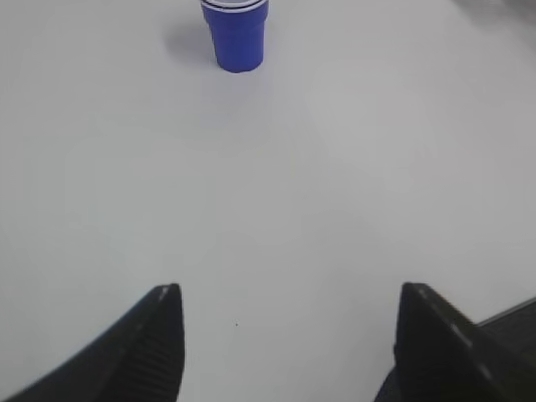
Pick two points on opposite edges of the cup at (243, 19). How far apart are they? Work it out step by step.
Physical size ≈ 5.7 cm
Edge pixels: (205, 19), (266, 19)
Apparent size = 266 - 205 = 61 px
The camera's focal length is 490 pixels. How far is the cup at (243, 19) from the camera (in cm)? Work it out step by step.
Depth = focal length * physical size / apparent size = 490 * 5.7 / 61 = 45.8 cm
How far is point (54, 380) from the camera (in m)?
0.078
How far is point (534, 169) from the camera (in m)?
0.440
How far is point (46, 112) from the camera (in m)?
0.477
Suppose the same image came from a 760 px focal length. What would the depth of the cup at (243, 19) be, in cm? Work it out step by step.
Depth = focal length * physical size / apparent size = 760 * 5.7 / 61 = 71.0 cm
